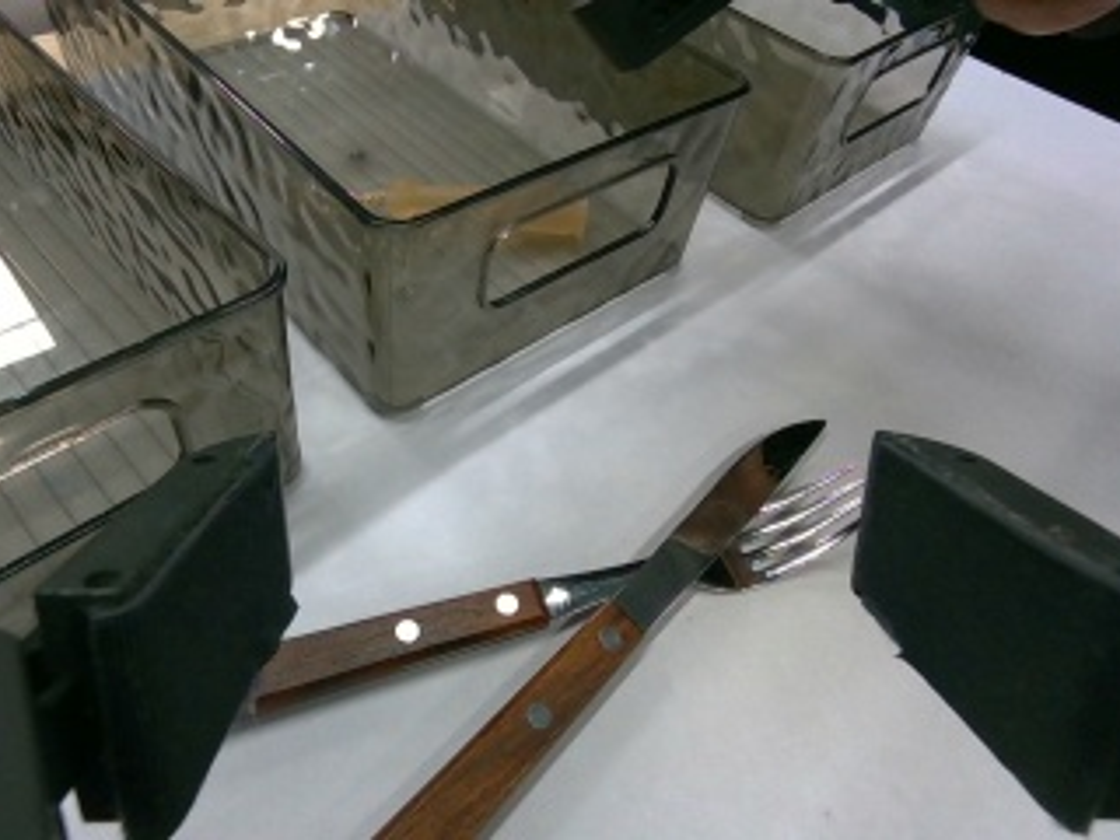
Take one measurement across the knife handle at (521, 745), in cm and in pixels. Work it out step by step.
True size: about 1.5 cm
Opposite edges: (493, 717), (540, 764)
Size in pixels = sqrt((540 - 493)^2 + (764 - 717)^2) = 66 px
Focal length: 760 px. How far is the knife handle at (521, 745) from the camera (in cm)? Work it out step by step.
Distance = focal length * true size / size in pixels = 760 * 1.5 / 66 = 17.3 cm
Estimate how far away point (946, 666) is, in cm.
8.2
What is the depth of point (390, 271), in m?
0.197
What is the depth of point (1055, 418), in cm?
27.9
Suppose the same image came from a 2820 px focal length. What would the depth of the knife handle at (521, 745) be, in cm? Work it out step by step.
Distance = focal length * true size / size in pixels = 2820 * 1.5 / 66 = 64.1 cm
